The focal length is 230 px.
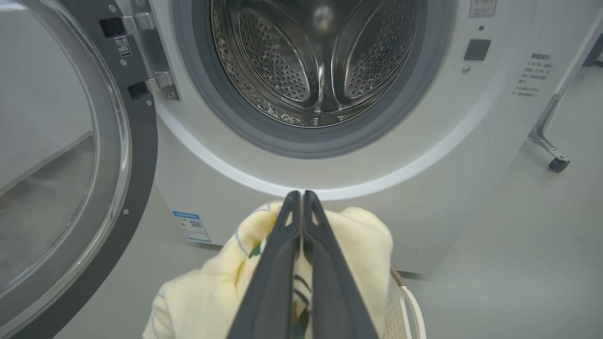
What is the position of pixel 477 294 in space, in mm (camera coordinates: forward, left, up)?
(490, -382, -285)

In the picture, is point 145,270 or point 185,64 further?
point 145,270

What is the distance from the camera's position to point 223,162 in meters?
0.397

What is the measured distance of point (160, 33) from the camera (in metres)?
0.294

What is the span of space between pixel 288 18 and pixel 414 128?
1.448 ft

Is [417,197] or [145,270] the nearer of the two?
[417,197]

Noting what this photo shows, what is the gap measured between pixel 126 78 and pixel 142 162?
0.352ft

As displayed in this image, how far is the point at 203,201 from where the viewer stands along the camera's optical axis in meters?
0.454

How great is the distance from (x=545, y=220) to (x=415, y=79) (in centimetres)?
71.6

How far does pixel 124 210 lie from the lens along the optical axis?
0.945 feet

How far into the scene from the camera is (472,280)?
51.4 cm

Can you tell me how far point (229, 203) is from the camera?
1.455 feet

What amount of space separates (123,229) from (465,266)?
68.6cm

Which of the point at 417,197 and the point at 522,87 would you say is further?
the point at 417,197

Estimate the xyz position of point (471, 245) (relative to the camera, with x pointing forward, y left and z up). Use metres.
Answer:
(0.583, -0.434, -0.209)

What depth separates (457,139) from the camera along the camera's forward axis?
30.5 cm

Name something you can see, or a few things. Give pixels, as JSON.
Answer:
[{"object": "clothes", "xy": [202, 291]}]

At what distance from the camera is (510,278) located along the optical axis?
0.513 m
